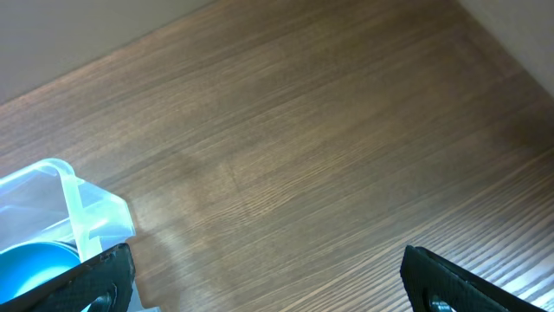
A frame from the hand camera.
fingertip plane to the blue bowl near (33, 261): 7.4 inches
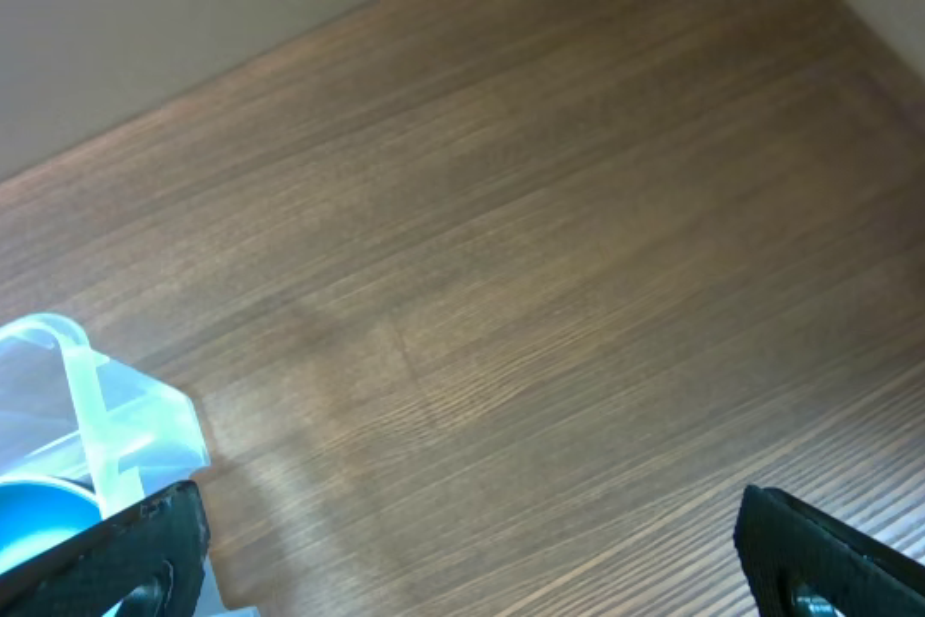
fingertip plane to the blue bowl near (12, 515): 7.5 inches
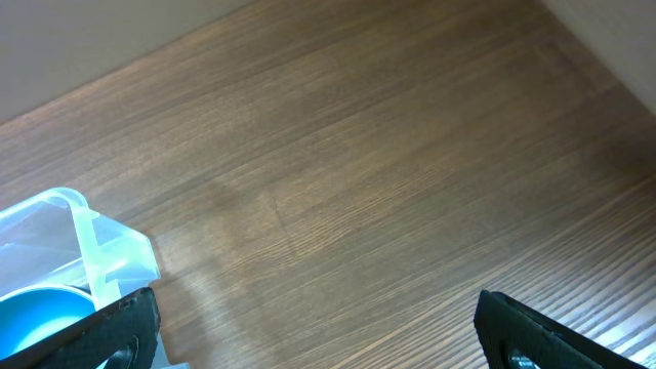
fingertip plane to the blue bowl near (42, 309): 7.6 inches
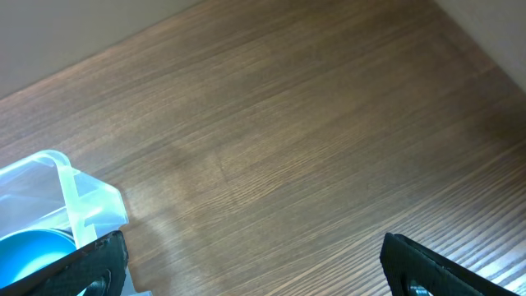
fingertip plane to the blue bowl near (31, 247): 7.4 inches
